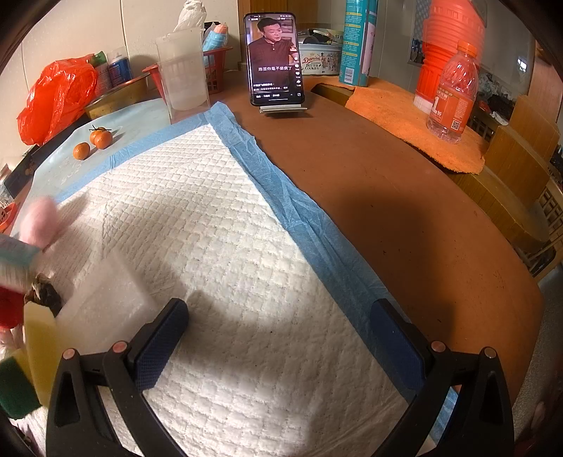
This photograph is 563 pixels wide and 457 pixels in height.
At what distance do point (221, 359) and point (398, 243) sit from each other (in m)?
0.134

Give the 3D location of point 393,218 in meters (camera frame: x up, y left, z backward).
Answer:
(0.014, -0.087, -0.150)

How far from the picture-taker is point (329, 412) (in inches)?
3.07

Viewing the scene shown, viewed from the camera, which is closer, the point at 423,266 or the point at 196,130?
the point at 423,266

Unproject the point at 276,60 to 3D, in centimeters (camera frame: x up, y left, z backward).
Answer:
(23.8, 0.4, -22.1)

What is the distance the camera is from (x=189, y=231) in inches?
5.60

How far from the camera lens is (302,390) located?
0.086 m

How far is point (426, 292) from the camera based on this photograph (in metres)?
0.114

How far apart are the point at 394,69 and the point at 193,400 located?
68.86 inches

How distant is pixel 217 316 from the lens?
0.109 meters

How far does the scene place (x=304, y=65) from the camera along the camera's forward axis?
1.251ft

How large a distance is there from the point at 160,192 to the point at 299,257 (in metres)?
0.133

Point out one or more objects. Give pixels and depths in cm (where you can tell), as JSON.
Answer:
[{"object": "brown table", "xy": [405, 229], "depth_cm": 14.4}, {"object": "stand", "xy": [283, 108], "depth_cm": 24.6}, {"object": "bottle", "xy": [454, 95]}, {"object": "clear jug", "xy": [183, 76]}, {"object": "white foam block", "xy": [106, 302], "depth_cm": 10.7}, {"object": "red basket", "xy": [215, 70], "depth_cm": 30.1}]

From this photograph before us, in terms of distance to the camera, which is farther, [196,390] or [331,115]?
[331,115]

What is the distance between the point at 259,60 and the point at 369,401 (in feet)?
1.172

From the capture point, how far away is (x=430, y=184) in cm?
17.6

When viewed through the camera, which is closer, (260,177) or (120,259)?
(120,259)

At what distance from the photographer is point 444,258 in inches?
5.04
